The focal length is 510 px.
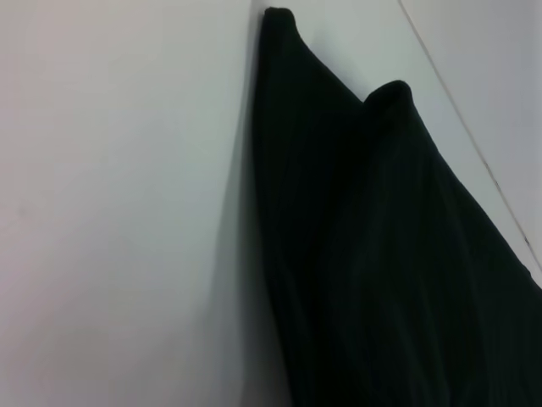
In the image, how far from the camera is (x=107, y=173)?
0.473 feet

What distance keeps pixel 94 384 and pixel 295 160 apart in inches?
4.53

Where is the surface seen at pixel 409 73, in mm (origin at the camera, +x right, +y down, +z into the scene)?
(95, -88, 341)

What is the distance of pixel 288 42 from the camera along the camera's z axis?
21.7cm

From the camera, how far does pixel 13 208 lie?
122mm

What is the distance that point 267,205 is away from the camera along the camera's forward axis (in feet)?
0.626

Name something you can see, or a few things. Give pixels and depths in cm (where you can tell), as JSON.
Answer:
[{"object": "pale desk", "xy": [118, 212], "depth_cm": 14.5}, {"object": "black shirt", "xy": [382, 255]}]

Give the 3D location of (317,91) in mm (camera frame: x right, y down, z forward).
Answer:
(23, -51, 231)

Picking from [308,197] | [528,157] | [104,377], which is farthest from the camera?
[528,157]

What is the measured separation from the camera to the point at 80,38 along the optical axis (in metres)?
0.144

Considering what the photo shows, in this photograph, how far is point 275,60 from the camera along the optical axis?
0.686 ft

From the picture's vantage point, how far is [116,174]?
0.147 metres

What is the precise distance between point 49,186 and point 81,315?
0.111ft

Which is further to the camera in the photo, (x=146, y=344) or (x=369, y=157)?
(x=369, y=157)

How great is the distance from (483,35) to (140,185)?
1.526ft

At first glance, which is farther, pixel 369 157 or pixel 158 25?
pixel 369 157

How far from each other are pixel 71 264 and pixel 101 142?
35 mm

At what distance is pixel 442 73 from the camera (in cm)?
39.5
